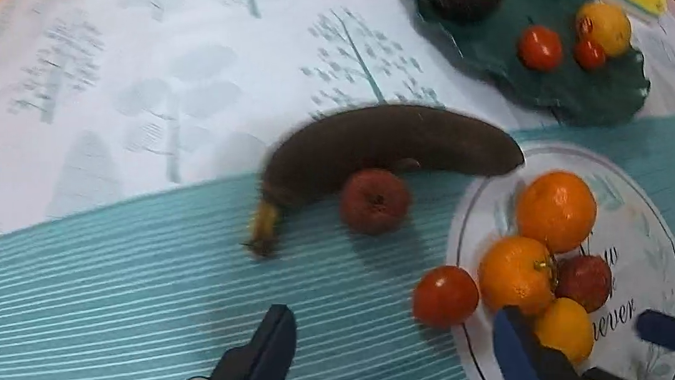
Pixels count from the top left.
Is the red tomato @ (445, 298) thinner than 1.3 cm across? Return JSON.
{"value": false}
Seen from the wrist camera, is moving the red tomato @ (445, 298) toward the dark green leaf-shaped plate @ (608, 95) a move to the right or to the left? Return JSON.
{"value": "right"}
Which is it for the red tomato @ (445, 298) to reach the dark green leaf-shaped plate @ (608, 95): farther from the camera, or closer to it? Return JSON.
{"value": "farther"}
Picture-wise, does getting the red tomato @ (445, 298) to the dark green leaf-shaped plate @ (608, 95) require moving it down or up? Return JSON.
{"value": "up"}
